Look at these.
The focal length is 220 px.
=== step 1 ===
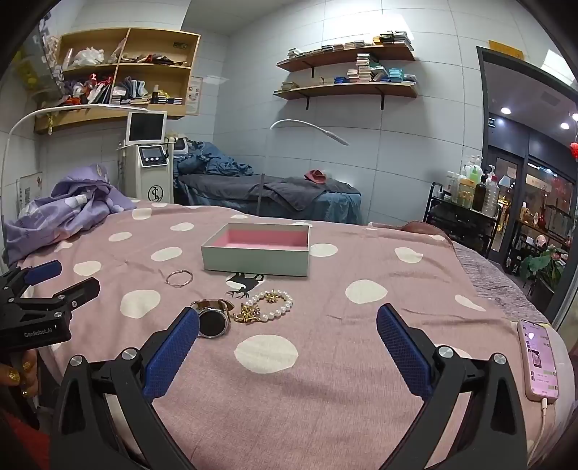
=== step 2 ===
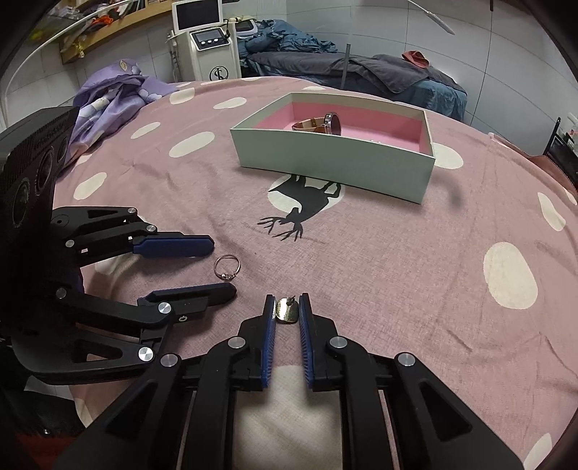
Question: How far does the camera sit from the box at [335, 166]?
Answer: 0.186 meters

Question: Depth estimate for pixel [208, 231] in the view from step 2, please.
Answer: 0.169 meters

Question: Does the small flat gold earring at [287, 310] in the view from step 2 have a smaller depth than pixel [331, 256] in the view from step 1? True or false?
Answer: true

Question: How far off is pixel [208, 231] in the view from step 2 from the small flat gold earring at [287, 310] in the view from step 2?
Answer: 0.092 meters

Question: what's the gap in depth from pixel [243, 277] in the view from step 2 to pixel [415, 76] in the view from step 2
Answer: 0.391 meters

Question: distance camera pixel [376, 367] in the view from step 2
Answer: 0.067 meters

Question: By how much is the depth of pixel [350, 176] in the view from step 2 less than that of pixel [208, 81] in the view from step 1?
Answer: 2.127 meters

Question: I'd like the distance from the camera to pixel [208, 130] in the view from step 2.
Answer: 0.298 meters

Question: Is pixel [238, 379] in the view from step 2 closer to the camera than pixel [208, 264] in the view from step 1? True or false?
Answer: true

